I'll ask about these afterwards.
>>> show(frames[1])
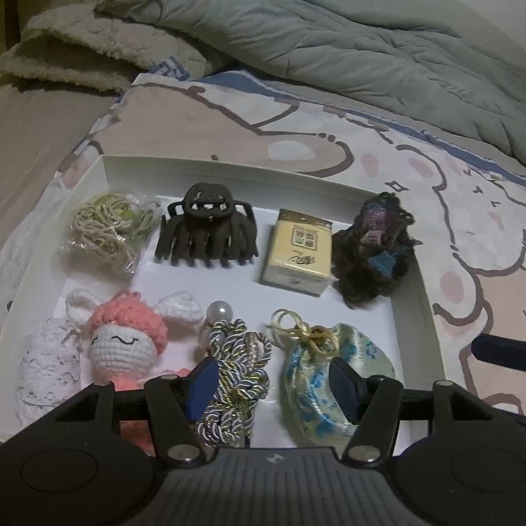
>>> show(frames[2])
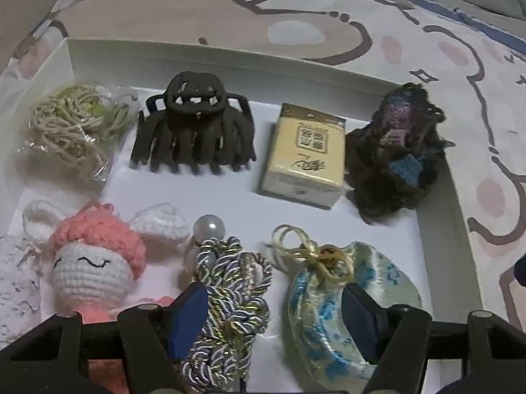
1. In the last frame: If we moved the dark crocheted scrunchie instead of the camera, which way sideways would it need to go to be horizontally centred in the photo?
Left
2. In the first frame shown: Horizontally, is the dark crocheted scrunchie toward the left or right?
Right
